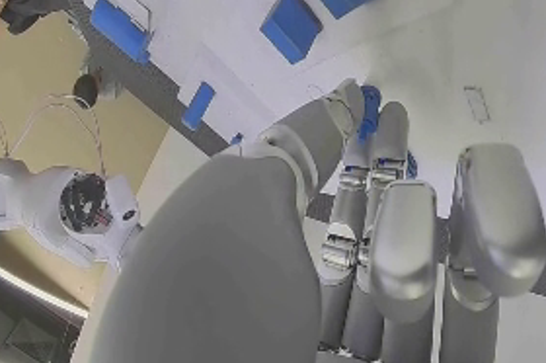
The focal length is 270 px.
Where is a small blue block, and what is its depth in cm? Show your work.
Position in the image: (291, 24)
Opposite edges: (273, 7), (311, 45)
Apparent span = √((311 - 273)² + (45 - 7)²) = 54 px
Actual span ≈ 2.2 cm
Depth = focal length × actual span / apparent span = 270 × 2.2 / 54 = 11.0 cm
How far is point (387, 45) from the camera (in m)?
0.110
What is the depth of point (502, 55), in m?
0.079
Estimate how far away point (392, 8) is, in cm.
8.8
